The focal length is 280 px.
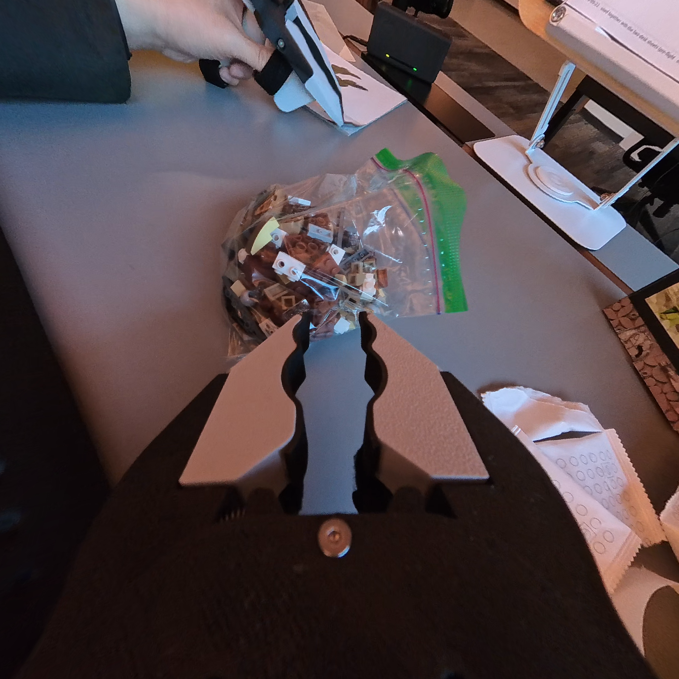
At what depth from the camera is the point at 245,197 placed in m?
0.251

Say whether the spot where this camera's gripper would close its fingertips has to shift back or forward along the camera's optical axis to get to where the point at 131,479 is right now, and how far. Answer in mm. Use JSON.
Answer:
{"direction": "back", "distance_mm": 90}

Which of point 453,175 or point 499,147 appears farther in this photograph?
point 499,147

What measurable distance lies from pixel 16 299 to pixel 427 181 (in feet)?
0.768

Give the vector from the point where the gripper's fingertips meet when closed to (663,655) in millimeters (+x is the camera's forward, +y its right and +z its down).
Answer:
(8, 185, 192)

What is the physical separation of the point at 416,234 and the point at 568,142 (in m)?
3.837

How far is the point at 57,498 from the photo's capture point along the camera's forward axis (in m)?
0.116

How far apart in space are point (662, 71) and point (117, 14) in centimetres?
47.2

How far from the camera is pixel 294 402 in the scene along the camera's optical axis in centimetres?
8.3

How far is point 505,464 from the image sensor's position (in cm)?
6.6

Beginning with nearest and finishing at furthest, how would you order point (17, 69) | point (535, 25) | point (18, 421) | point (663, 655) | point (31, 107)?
1. point (18, 421)
2. point (663, 655)
3. point (17, 69)
4. point (31, 107)
5. point (535, 25)

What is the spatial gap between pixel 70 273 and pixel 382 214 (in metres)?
0.198

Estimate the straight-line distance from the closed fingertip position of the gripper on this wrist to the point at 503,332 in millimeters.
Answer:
181

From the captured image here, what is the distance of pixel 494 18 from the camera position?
13.107ft

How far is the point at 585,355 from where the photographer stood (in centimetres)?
27.0

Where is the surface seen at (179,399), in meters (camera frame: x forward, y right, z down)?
(0.162, -0.091, 0.034)

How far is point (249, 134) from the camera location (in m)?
0.295

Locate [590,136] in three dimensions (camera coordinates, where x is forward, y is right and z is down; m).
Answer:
(3.011, 2.656, -2.143)

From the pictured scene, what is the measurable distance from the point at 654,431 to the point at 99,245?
1.517 feet

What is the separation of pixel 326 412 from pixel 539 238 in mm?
348

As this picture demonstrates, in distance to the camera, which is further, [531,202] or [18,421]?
[531,202]

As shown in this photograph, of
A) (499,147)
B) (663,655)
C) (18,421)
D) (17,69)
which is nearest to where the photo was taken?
(18,421)

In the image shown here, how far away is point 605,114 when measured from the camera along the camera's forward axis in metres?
3.167

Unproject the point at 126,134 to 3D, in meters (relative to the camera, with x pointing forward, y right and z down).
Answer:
(0.248, -0.186, -0.178)

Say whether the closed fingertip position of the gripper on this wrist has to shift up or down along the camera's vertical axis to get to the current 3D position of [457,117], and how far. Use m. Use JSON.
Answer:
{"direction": "up", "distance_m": 0.347}

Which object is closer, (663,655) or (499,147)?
(663,655)

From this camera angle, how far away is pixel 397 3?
1.765m
